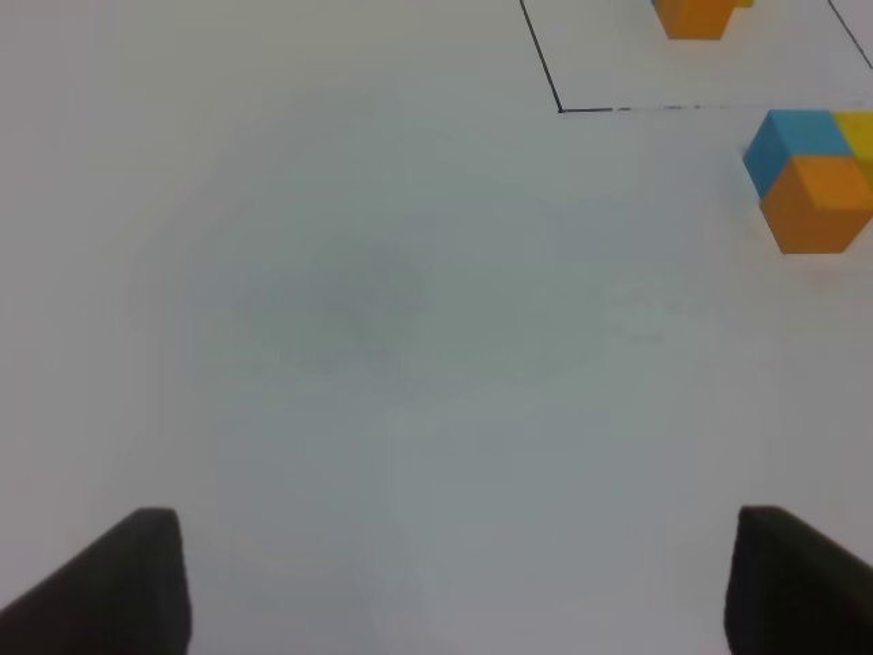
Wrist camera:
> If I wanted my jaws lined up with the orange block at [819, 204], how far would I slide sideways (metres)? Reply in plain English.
The left/right displacement of the orange block at [819, 204] relative to the tool tip is 0.199 metres to the right.
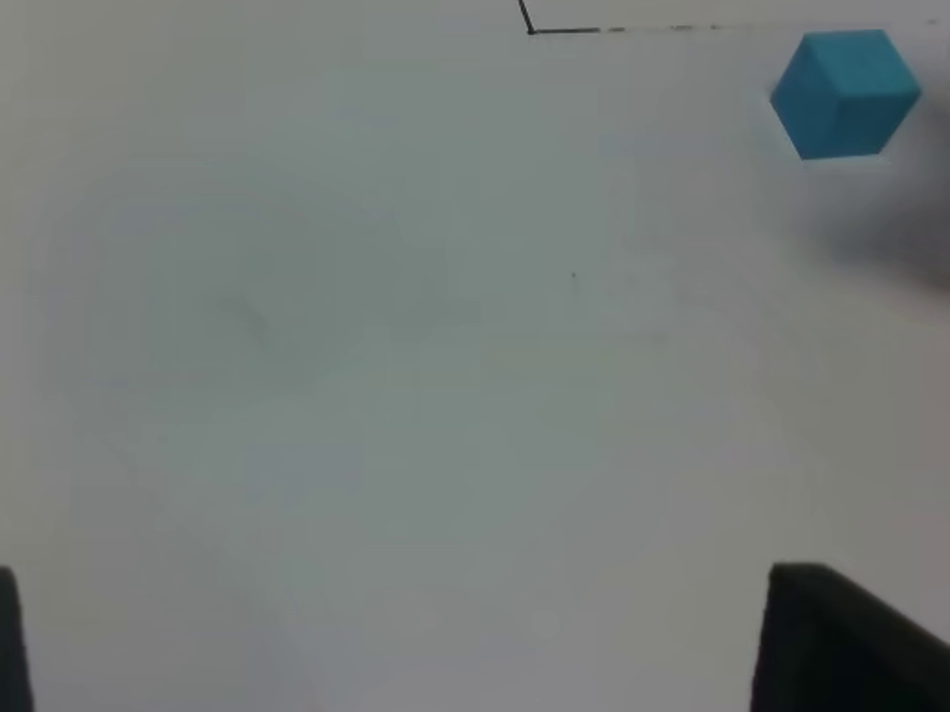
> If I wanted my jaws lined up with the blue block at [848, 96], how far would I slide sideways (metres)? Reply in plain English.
The left/right displacement of the blue block at [848, 96] relative to the tool tip is 0.195 metres to the right.
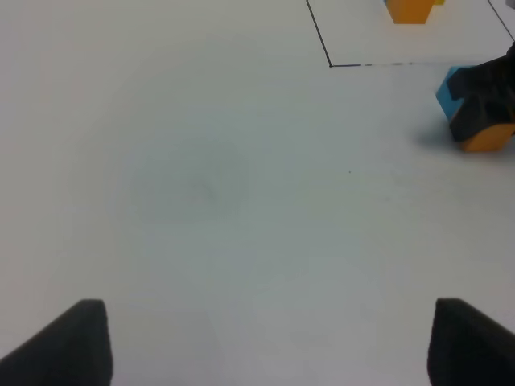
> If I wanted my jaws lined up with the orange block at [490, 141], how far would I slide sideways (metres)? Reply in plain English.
The left/right displacement of the orange block at [490, 141] relative to the tool tip is 0.215 metres to the right.
